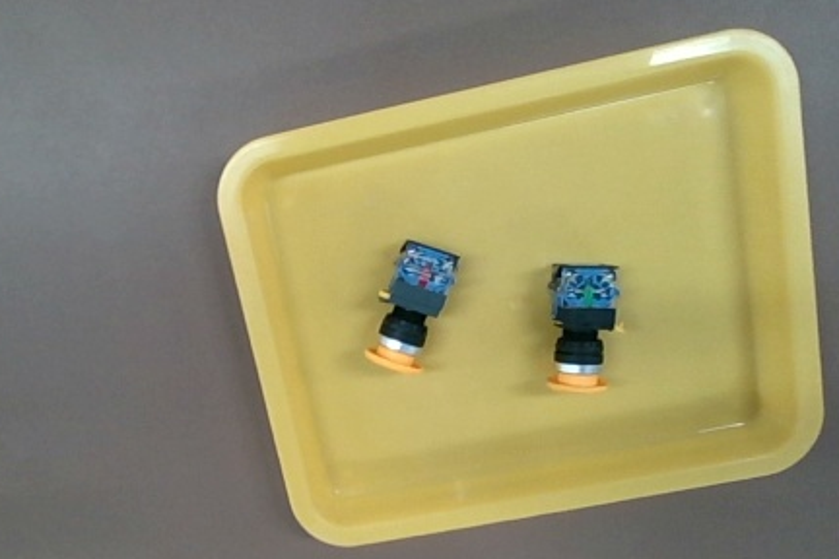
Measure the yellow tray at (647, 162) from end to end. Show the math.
Real size ≈ 32.8 cm
Edges: (256, 363), (809, 238)
Size in pixels = √((809 − 256)² + (363 − 238)²) = 567 px
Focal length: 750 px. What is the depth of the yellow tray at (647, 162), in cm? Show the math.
Depth = focal length × real size / size in pixels = 750 × 32.8 / 567 = 43.4 cm
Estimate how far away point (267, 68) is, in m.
0.457
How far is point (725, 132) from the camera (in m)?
0.444
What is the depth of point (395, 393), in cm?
49.6
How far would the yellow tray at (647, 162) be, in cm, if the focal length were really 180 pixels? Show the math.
Depth = focal length × real size / size in pixels = 180 × 32.8 / 567 = 10.4 cm
